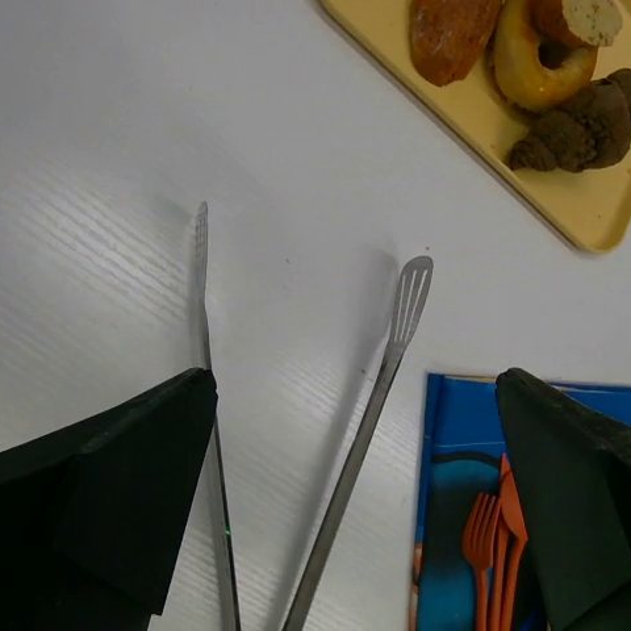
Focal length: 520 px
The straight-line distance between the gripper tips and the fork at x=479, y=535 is 24.2 centimetres.
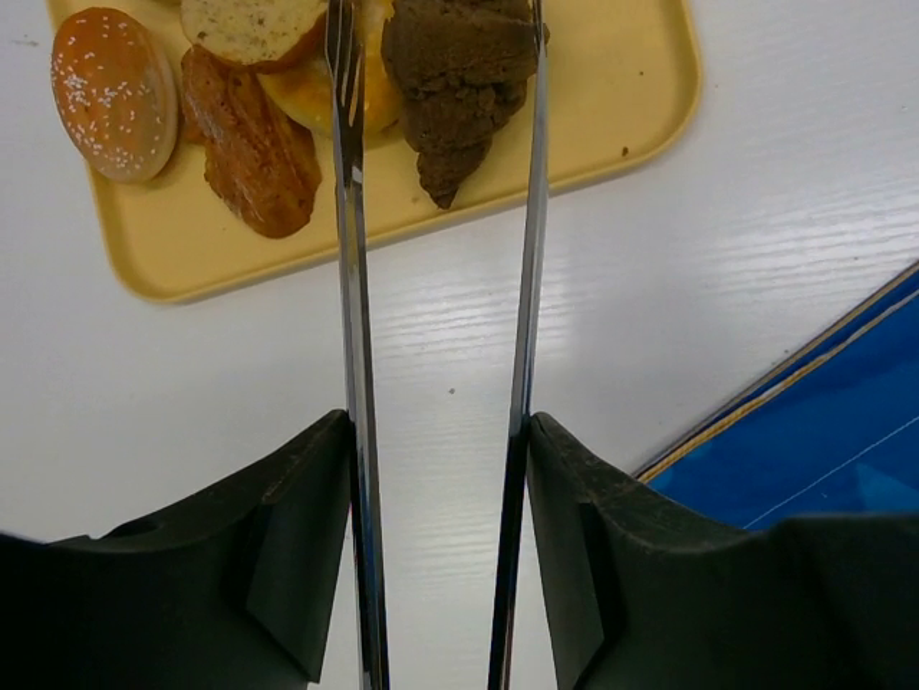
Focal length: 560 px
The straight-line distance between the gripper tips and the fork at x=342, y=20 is 17.1 centimetres.
